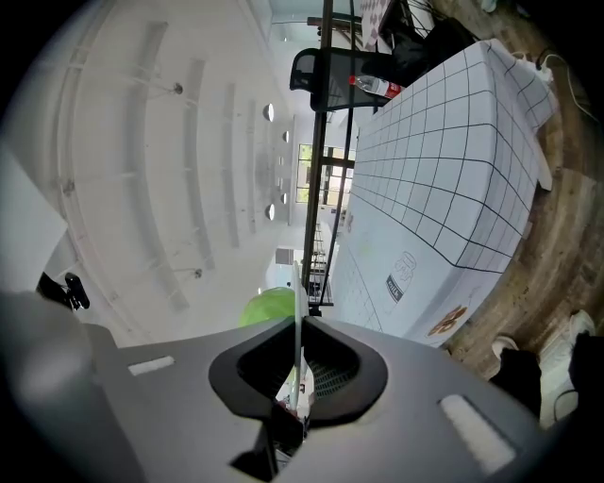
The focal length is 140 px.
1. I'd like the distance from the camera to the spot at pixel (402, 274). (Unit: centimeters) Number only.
33.3
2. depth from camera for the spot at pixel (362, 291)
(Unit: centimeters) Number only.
57.1
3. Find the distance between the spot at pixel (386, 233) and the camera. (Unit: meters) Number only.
0.437
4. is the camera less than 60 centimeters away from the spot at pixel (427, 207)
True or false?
True
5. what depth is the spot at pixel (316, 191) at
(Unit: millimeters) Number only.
984
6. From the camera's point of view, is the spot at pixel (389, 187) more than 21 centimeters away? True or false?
True
